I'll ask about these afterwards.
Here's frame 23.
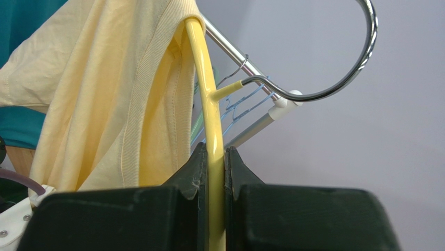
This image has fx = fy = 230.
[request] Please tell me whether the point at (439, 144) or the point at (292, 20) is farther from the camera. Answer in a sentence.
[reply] When the point at (439, 144) and the point at (292, 20) are compared by camera distance, the farther is the point at (292, 20).
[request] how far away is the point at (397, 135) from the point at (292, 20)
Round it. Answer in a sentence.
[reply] As the crow flies, the point at (292, 20) to the point at (397, 135) is 39 centimetres.
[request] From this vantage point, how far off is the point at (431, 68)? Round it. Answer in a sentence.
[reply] From the viewpoint of this photo, the point at (431, 68) is 48 centimetres away.
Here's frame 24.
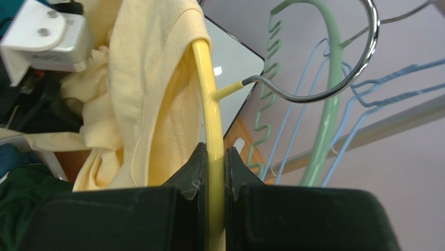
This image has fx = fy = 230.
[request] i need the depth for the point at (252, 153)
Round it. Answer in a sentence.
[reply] Relative to the camera, the point at (252, 153) sits at a depth of 71 centimetres.
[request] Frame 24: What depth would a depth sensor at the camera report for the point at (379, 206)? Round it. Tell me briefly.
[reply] The depth of the point at (379, 206) is 3 centimetres.
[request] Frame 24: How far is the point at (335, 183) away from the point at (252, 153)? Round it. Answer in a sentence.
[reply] The distance of the point at (335, 183) from the point at (252, 153) is about 25 centimetres.
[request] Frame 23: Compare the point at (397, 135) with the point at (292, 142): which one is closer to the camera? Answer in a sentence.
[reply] Between the point at (292, 142) and the point at (397, 135), the nearer to the camera turns out to be the point at (397, 135).
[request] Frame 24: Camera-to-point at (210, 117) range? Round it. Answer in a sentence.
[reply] Looking through the camera, the point at (210, 117) is about 12 centimetres away.
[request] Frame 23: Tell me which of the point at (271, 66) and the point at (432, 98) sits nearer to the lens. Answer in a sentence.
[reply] In the depth comparison of the point at (271, 66) and the point at (432, 98), the closer one is the point at (432, 98).
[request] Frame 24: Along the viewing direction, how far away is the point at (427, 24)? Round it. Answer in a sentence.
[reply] The distance between the lens and the point at (427, 24) is 37 centimetres.
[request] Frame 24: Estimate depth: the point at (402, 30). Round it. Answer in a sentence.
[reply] The distance between the camera and the point at (402, 30) comes out to 40 centimetres.
